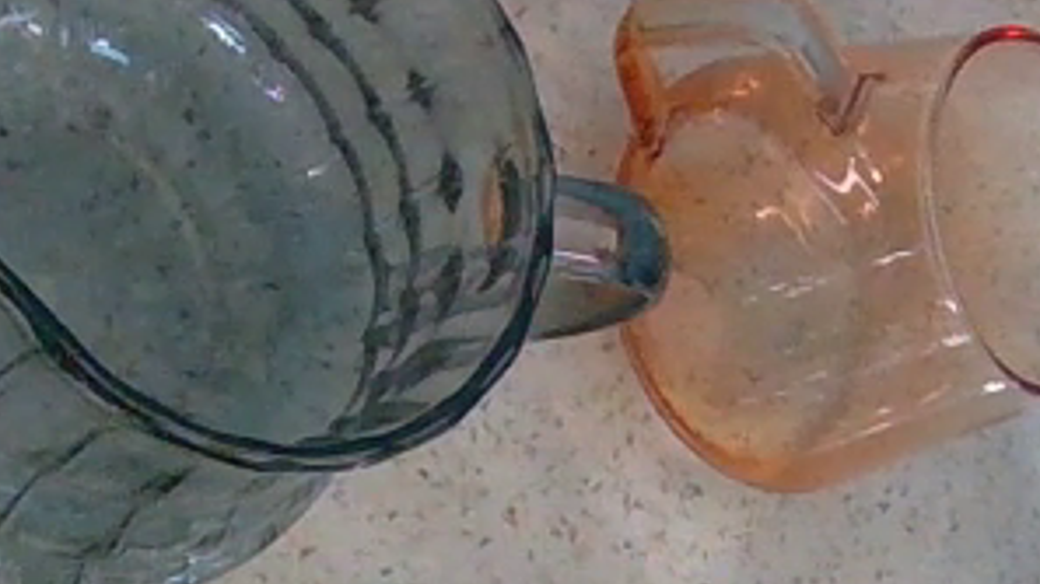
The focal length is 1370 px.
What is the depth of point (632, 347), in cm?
30.4
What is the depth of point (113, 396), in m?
0.14
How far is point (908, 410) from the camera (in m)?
0.28
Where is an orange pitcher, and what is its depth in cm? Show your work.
Position in the image: (901, 222)
Edge pixels: (880, 46), (891, 459)
Size in pixels = √((891 - 880)² + (459 - 46)²) = 413 px
Actual size ≈ 8.5 cm
Depth = focal length × actual size / size in pixels = 1370 × 8.5 / 413 = 28.2 cm
